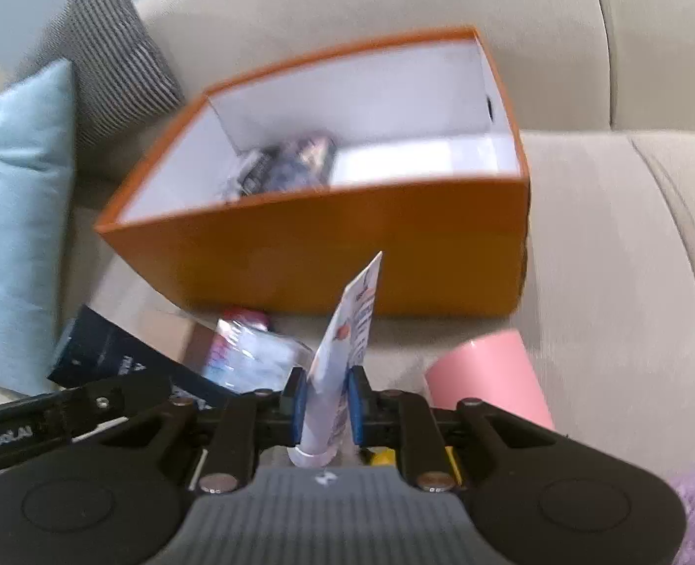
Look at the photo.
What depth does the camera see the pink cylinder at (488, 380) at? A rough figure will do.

0.17m

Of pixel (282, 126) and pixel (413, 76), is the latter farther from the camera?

nope

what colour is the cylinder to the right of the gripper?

pink

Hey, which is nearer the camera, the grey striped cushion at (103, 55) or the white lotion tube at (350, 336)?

the white lotion tube

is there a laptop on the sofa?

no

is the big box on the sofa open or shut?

open

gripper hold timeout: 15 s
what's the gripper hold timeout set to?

The gripper hold timeout is 15 s.

